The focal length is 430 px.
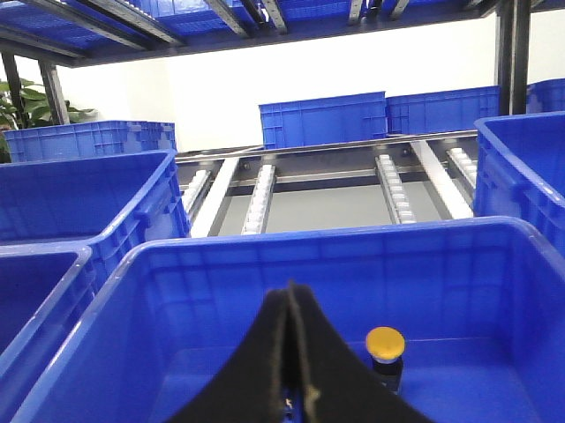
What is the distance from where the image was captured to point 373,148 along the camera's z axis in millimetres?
1068

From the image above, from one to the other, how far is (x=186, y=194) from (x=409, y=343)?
641mm

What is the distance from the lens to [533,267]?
0.408 m

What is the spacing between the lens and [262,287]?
49.9 cm

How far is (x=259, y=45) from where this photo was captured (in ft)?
6.222

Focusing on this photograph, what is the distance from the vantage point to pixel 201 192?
103.5 cm

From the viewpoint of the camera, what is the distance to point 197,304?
0.518 meters

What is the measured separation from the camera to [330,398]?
6.7 cm

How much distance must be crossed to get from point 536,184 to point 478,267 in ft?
0.423

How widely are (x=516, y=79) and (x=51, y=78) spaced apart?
210.3cm

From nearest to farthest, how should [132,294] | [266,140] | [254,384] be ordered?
[254,384]
[132,294]
[266,140]

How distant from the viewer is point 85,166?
0.805 meters

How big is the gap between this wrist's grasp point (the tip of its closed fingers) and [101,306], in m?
0.341

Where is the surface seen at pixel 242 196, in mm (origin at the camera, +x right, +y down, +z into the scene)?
(-106, -13, 1056)

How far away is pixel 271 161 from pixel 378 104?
47.6 centimetres

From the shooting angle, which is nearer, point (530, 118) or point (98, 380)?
point (98, 380)

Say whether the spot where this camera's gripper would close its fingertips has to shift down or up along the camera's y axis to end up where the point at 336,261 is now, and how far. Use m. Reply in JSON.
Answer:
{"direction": "down", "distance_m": 0.033}

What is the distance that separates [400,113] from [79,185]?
1183 mm

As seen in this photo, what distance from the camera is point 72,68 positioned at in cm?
200.1

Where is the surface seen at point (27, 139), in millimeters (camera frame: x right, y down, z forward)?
(-914, -222, 1546)

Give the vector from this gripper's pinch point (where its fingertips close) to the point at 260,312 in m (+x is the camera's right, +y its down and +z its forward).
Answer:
(-0.006, -0.007, -0.019)

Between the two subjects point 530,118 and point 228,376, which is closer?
point 228,376

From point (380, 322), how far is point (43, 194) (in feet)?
2.245

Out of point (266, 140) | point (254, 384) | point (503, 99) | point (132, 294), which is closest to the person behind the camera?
point (254, 384)

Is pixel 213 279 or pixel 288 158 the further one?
pixel 288 158

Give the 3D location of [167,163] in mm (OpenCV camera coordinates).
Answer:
(-198, -65, 723)

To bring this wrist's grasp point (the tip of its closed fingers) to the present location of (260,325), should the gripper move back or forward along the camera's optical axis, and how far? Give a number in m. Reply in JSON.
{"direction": "back", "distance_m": 0.025}
